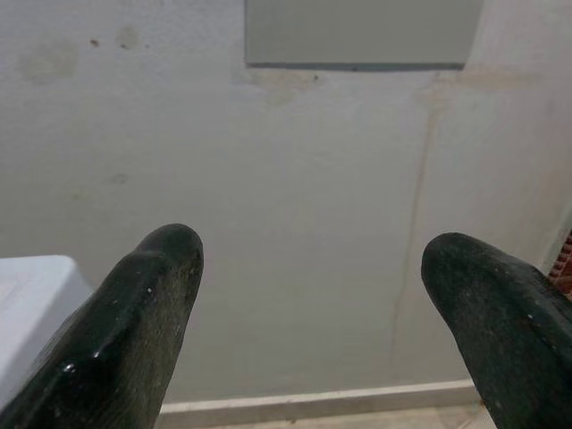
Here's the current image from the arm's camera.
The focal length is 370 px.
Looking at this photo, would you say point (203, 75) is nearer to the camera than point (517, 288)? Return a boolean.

False

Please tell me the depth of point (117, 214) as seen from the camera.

Point (117, 214) lies at roughly 54.8 centimeters from the camera.

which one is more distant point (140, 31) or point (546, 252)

Comparing how far point (140, 31) and point (546, 252) are from the camera, the farther is point (546, 252).

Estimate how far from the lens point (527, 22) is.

The depth at point (527, 22) is 45.7 centimeters.

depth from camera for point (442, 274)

Along the camera's viewing axis, point (442, 274) is 9.4 centimeters out.

